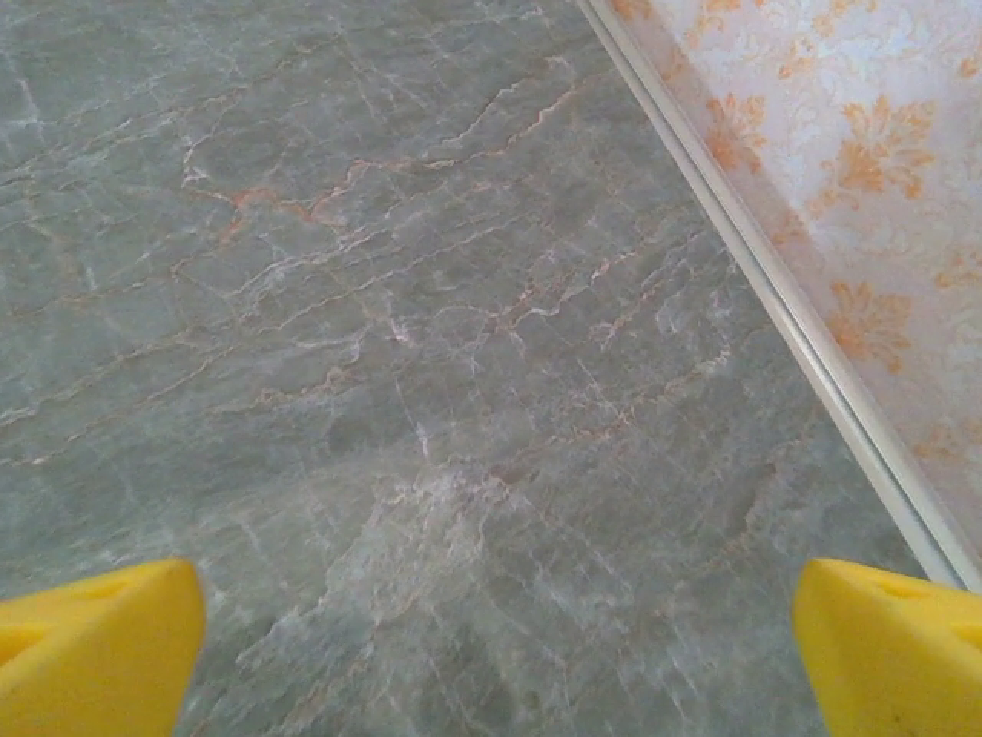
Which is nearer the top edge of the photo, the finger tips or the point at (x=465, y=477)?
The point at (x=465, y=477).
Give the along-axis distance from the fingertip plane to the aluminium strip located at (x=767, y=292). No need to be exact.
8 inches.
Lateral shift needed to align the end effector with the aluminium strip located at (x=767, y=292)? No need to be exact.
Right 5 inches.
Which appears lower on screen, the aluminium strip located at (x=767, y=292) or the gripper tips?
The gripper tips.
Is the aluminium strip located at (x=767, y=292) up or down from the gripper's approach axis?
Down.
